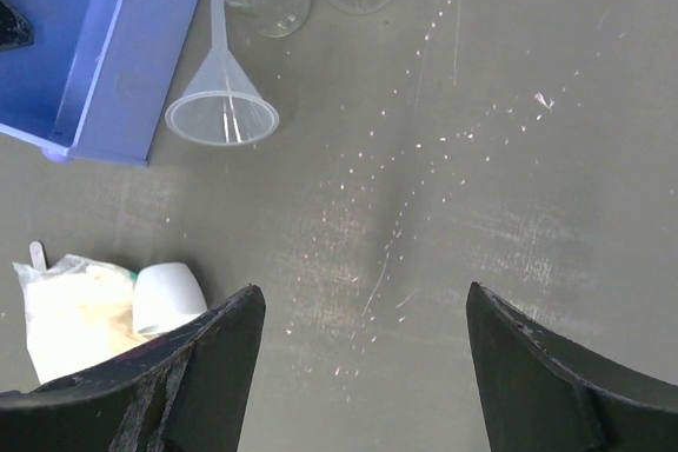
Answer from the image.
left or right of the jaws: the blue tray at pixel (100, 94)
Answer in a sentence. To bring the tool in line with the blue tray, nudge it left.
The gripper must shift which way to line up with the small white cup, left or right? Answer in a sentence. The side of the gripper that the small white cup is on is the left.
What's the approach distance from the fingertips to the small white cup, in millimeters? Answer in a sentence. Only counting the approach direction, the small white cup is forward of the fingertip plane by 69 mm.
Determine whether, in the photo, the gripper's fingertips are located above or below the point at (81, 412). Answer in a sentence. In the photo, the gripper's fingertips are above the point at (81, 412).
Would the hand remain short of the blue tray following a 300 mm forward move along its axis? no
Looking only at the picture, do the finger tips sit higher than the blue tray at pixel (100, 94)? No.
